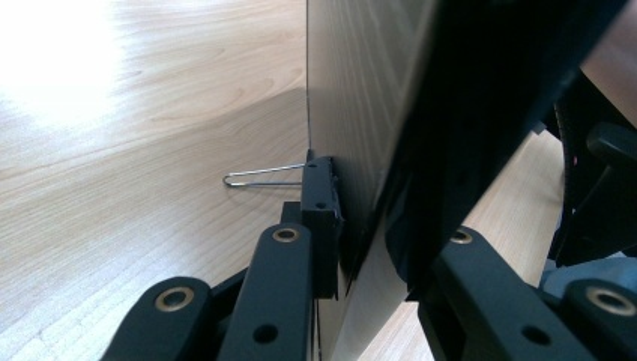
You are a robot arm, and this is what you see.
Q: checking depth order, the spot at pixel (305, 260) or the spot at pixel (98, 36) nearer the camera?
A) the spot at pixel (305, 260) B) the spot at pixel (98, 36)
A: A)
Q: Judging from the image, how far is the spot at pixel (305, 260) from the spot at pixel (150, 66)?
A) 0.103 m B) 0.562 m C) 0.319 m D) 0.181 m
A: C)
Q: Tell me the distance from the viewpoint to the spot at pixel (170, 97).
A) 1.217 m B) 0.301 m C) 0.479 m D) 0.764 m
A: B)
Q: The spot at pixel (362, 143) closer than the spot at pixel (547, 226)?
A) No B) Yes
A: B)
